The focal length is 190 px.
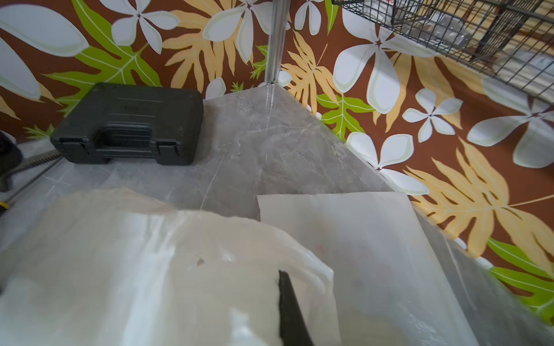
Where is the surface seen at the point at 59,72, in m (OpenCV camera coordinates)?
(-0.445, -0.191, 0.397)

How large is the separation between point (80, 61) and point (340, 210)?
23.97 inches

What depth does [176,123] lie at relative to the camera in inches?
15.71

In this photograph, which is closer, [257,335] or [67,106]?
[257,335]

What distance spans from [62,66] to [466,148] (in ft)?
2.637

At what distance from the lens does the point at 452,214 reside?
41.5 centimetres

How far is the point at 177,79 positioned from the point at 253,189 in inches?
15.17

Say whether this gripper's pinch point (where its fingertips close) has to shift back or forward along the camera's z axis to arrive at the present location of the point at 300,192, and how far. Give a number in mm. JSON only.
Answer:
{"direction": "forward", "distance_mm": 324}

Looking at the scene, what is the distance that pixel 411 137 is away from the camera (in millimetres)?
427

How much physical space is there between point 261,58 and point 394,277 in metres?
0.672

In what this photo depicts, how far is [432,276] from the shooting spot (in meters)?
0.321

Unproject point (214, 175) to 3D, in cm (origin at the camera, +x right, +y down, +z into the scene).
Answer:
(-13.0, 0.6, 41.3)

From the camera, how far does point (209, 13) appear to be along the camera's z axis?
19.19 inches

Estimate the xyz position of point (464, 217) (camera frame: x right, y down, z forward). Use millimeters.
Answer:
(389, 86, 399)

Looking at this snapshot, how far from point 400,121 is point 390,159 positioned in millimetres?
91

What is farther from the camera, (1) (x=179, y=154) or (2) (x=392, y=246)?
(1) (x=179, y=154)

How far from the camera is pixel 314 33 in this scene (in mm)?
529

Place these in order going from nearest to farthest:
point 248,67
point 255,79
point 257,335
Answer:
point 257,335
point 248,67
point 255,79

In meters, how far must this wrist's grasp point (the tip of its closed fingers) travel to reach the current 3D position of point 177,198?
0.334

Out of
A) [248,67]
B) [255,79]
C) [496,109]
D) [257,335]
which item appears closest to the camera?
[257,335]

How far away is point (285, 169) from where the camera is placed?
450 millimetres

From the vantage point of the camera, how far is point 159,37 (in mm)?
459

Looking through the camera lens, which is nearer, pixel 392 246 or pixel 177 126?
pixel 392 246

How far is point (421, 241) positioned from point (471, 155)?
0.174m

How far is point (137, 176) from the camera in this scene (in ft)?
1.266

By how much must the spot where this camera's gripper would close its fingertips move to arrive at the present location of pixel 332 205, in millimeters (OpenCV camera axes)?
(114, 10, 296)

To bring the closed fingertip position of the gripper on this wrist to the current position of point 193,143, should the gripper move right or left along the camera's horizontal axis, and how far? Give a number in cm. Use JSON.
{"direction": "left", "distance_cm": 17.9}
